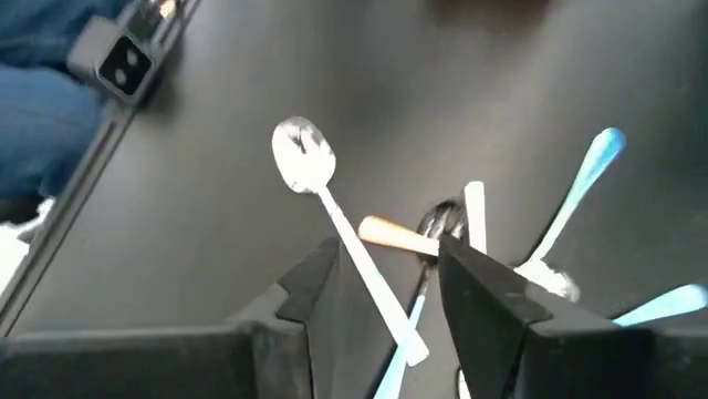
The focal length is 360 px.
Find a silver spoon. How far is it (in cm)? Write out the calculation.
Location: (305, 161)
Edge pixels: (285, 120), (397, 344)
Size in pixels = √((397 - 285)² + (344 - 120)²) = 250 px
Actual size ≈ 18.8 cm
Depth = focal length × actual size / size in pixels = 360 × 18.8 / 250 = 27.1 cm
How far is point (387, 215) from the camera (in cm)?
28.5
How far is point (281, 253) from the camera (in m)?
0.278
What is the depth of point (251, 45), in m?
0.324
